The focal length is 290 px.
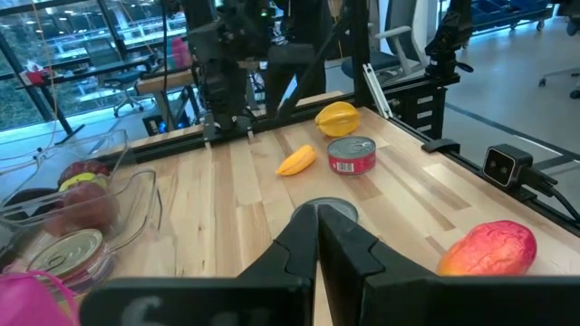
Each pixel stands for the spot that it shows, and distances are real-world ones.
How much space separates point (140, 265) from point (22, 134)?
4.839 metres

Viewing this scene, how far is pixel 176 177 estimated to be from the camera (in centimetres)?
61.5

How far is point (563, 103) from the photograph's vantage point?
7.443 feet

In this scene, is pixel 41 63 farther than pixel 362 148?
Yes

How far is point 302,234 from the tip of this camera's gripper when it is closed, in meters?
0.032

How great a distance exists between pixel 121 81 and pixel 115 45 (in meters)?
0.455

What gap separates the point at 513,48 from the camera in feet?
12.349

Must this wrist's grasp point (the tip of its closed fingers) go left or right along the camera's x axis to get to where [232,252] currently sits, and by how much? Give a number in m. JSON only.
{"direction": "left", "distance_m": 0.089}

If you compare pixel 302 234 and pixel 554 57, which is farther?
pixel 554 57

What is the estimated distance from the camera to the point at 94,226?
443mm

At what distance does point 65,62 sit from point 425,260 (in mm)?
4762

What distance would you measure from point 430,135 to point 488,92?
245.9cm

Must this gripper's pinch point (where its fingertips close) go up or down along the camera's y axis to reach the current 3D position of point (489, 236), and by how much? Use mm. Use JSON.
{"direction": "down", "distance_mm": 46}

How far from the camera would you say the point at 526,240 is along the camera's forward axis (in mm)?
264

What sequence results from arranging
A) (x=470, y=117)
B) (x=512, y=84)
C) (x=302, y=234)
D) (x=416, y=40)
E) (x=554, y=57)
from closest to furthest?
(x=302, y=234) < (x=416, y=40) < (x=470, y=117) < (x=512, y=84) < (x=554, y=57)

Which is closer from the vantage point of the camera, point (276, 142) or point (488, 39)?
point (276, 142)

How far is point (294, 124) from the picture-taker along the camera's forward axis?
29.45 inches

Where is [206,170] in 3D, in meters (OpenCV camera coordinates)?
(-0.179, 0.010, 0.614)

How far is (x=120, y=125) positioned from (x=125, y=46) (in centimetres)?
105.6

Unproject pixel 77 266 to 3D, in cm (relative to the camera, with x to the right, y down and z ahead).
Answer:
(-26.3, 12.4, 35.6)

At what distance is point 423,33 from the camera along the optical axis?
7.187ft

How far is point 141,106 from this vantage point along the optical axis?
3.962 metres

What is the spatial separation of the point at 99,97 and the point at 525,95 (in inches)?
189.33

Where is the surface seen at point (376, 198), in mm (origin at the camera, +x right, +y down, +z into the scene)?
(124, 48, 432)

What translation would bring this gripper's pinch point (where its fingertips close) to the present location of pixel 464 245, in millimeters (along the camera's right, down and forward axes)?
(148, 55, 158)

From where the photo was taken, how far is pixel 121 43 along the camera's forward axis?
12.324 ft

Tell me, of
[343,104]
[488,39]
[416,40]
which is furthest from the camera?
[488,39]
